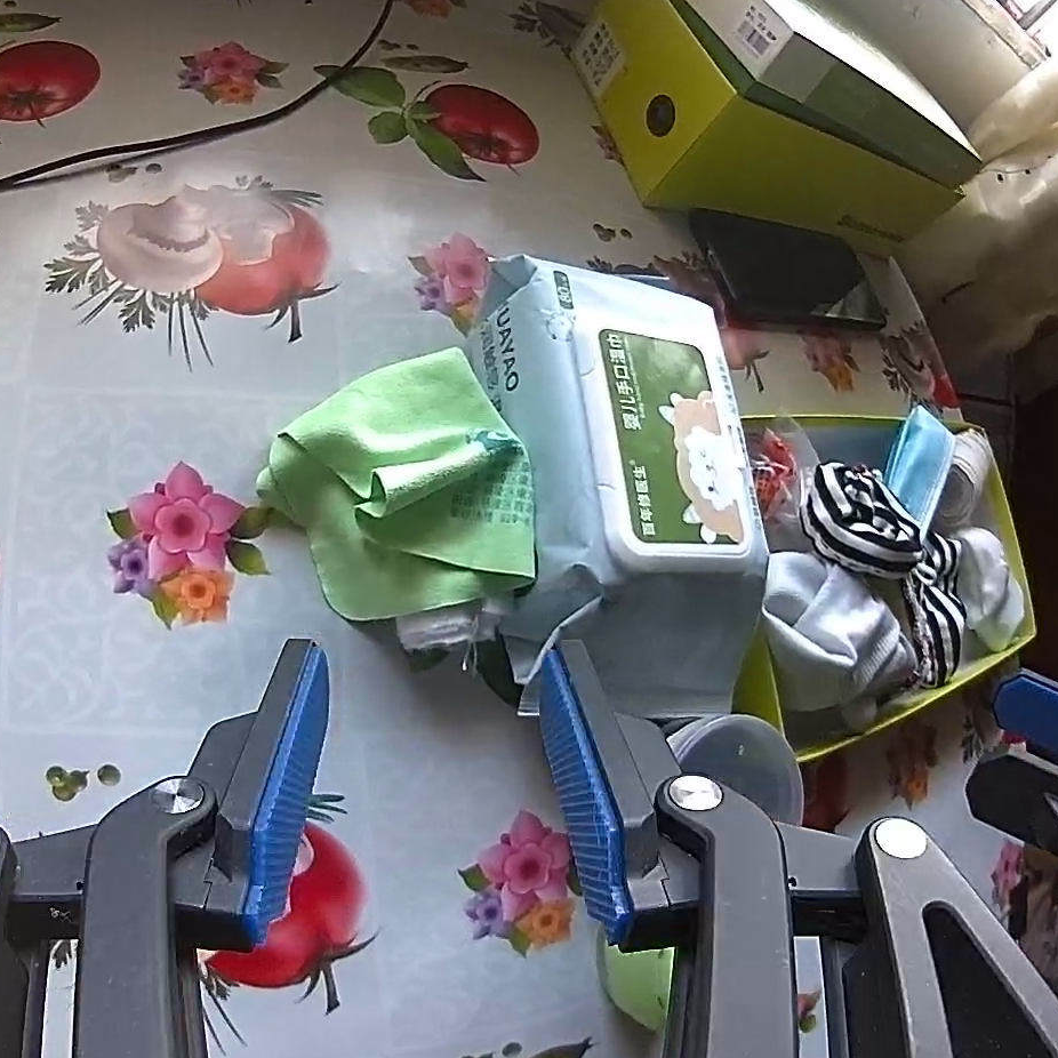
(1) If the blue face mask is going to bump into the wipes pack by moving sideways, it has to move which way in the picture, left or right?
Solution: left
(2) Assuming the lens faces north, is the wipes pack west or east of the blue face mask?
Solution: west
